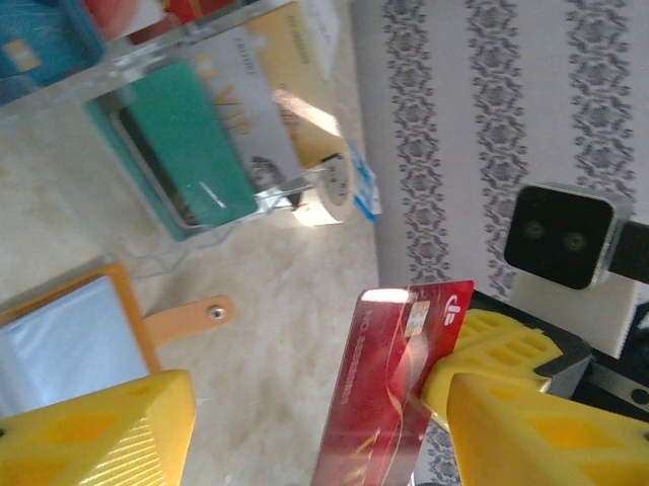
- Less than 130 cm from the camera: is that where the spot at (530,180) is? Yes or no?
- yes
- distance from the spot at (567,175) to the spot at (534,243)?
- That's roughly 50.0 cm.
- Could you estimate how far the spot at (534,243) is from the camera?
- Close to 18.7 cm.
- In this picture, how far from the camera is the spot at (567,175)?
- Close to 59.4 cm.
